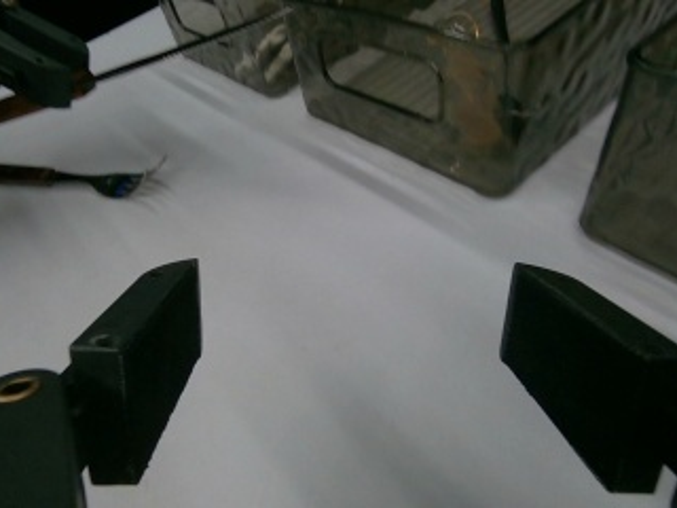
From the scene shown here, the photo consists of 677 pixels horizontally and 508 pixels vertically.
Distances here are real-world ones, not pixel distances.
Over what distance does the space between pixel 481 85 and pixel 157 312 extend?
16.3cm

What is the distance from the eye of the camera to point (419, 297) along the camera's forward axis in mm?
198

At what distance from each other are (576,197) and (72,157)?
331 millimetres

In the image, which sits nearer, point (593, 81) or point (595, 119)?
point (593, 81)

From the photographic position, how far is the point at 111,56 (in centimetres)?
44.3

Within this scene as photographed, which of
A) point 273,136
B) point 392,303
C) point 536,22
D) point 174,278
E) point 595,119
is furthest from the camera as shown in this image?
point 536,22

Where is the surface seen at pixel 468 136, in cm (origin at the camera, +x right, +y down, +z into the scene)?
(5.8, -5.3, 21.2)

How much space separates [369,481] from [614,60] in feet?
0.729

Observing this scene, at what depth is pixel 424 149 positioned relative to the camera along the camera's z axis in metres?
0.239

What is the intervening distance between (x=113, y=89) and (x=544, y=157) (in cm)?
35.5

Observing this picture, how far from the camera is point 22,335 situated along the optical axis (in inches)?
8.83

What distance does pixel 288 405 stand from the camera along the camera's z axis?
176 millimetres

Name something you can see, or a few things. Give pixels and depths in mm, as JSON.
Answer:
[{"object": "fork", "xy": [58, 174], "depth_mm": 308}]

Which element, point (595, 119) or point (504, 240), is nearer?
point (504, 240)

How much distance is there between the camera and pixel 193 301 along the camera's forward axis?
9.3 cm

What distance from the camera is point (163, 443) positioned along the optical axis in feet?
0.572

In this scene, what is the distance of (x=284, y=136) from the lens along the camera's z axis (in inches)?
11.63

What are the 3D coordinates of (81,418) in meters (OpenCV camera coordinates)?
(-0.038, 0.024, 0.065)
